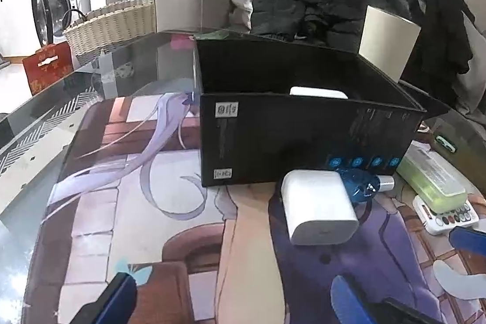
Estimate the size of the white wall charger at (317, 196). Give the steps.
True size ~ 4.9 cm
Opposite edges: (313, 170), (326, 244)
Apparent size = sqrt((326 - 313)**2 + (244 - 170)**2) = 75 px
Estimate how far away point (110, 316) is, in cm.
8.2
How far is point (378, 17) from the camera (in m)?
0.261
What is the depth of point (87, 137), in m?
0.227
